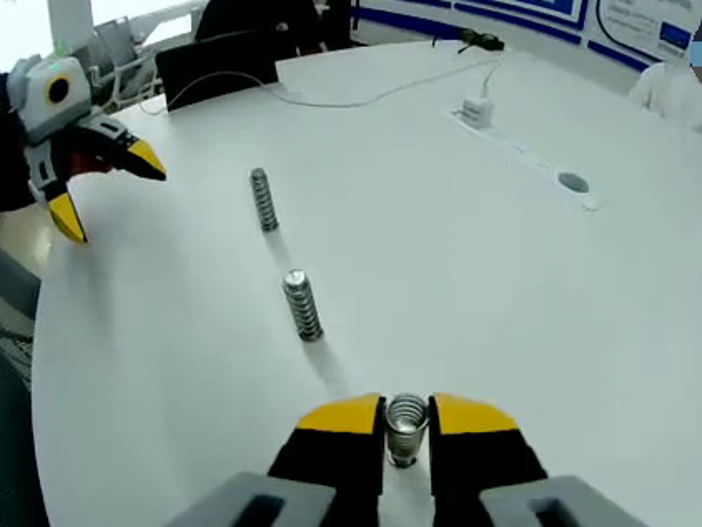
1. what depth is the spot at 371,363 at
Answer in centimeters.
21 cm
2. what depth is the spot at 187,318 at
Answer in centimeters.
24 cm
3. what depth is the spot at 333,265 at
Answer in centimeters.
27 cm
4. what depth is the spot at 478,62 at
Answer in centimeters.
70 cm
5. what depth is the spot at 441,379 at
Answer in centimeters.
20 cm
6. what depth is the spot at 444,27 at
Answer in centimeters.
237 cm
